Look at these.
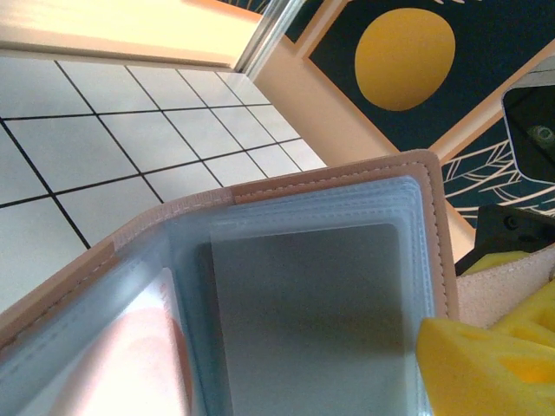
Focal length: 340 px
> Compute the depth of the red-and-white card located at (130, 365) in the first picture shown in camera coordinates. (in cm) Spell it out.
Eight centimetres.
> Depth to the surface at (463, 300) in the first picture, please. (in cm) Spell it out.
Eleven centimetres.
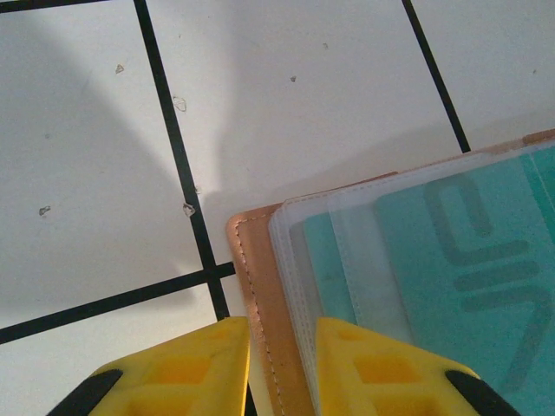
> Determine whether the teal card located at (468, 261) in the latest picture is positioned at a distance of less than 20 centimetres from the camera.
Yes.
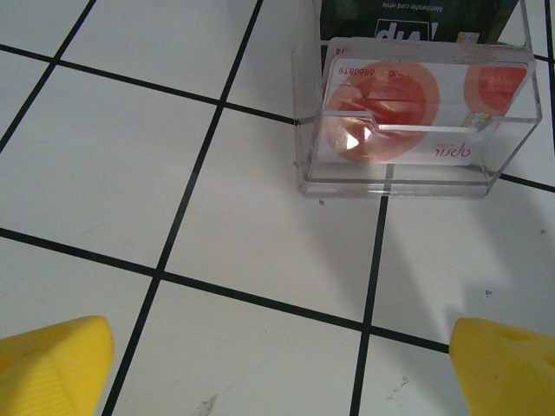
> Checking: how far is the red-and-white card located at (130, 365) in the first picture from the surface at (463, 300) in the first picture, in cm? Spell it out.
Ten centimetres.
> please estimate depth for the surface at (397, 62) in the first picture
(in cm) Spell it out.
Sixty-four centimetres.
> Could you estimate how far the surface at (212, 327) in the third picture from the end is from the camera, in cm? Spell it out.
Thirteen centimetres.
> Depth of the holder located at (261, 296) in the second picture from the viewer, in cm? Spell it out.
Ten centimetres.
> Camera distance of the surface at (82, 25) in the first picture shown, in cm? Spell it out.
Forty-seven centimetres.
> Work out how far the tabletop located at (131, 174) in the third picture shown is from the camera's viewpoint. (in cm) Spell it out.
Seventeen centimetres.
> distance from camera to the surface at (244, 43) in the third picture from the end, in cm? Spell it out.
Seventy-four centimetres.
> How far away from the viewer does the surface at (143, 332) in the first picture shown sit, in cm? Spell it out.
Ten centimetres.
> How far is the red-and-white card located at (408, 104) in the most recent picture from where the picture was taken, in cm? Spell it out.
Fifteen centimetres.
